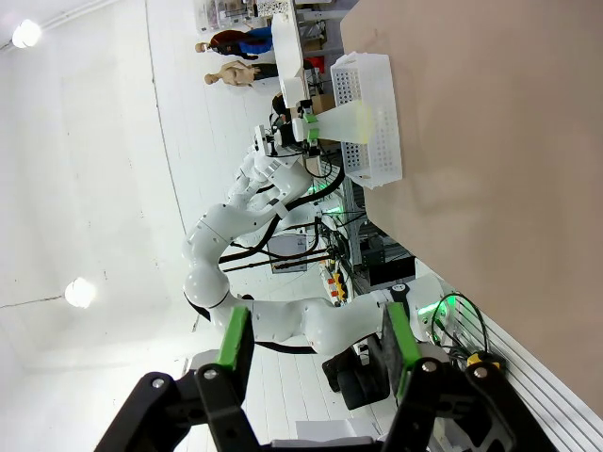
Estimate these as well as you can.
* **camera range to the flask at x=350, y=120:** 70.5 centimeters.
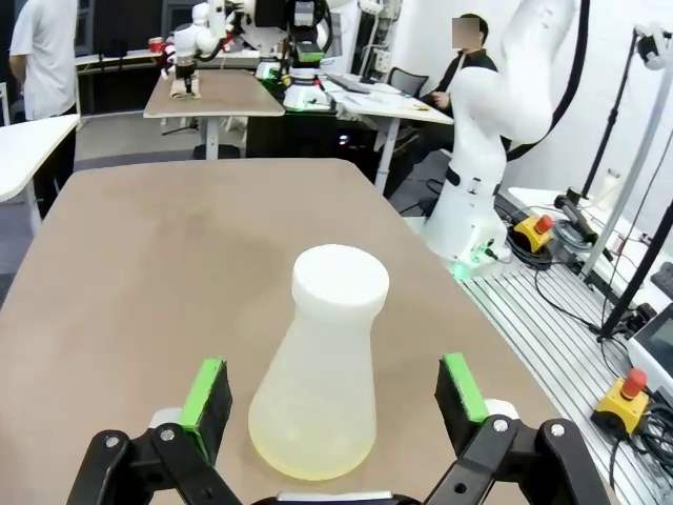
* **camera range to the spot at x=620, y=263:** 82.2 centimeters.
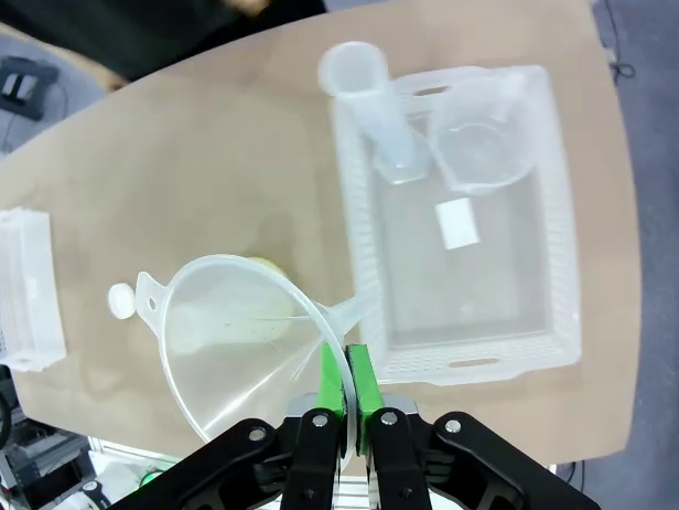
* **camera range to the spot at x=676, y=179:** 102.4 centimeters.
